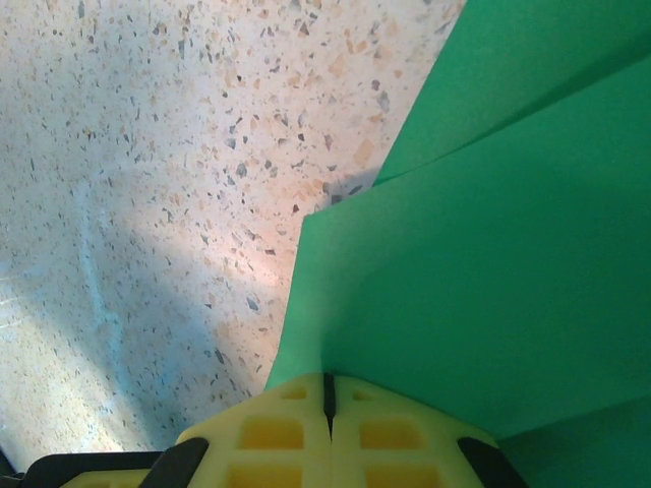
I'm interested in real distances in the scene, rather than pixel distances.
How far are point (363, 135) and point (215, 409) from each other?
0.102 m

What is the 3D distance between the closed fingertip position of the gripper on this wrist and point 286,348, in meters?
0.016

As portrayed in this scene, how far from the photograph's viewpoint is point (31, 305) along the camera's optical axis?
0.228 m

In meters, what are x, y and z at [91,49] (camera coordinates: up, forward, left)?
(0.064, 0.127, 0.076)

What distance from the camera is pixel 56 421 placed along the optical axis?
0.816ft

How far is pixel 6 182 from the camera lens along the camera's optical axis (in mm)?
206

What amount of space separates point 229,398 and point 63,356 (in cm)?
14.3

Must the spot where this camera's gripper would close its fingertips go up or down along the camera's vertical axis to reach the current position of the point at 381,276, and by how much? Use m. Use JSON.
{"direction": "up", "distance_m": 0.029}

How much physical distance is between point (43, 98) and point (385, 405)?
0.174 m

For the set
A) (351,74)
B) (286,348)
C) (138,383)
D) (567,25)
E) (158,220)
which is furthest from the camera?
(138,383)

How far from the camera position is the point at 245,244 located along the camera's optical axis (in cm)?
10.2

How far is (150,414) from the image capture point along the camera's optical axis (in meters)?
0.162

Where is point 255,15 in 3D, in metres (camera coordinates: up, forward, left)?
(0.049, 0.084, 0.015)

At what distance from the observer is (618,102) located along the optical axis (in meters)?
0.051

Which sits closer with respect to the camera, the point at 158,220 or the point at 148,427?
the point at 158,220

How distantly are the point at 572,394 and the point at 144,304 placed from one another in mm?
132

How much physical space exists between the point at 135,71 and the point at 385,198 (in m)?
0.089

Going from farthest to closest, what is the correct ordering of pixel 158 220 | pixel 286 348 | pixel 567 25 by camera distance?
pixel 158 220 > pixel 286 348 > pixel 567 25

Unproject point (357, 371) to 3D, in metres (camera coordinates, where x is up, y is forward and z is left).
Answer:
(-0.027, 0.086, -0.007)

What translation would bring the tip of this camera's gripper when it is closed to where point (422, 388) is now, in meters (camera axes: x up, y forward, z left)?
(0.007, -0.016, -0.017)

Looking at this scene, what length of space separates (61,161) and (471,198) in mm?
164

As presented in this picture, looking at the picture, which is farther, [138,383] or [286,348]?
[138,383]

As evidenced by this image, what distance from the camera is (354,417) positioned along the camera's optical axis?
0.069 metres

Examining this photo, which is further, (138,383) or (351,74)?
(138,383)

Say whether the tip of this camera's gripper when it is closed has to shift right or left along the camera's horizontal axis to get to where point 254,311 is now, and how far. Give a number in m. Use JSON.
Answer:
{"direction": "left", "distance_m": 0.021}

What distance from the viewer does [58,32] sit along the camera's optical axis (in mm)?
138

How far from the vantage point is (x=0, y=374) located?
31.8cm
